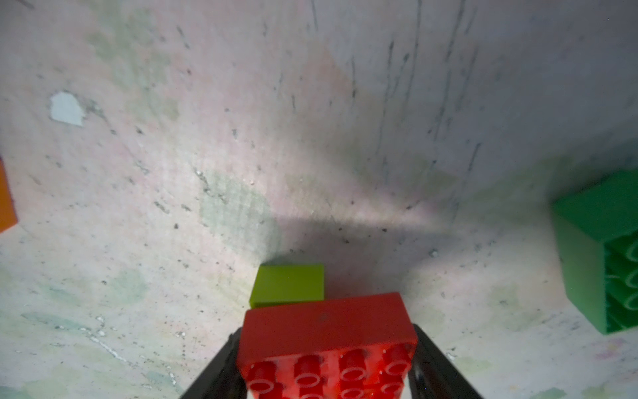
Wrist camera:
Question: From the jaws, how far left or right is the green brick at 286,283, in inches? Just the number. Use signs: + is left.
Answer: 0.6

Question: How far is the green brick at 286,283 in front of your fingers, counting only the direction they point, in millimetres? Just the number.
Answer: 12

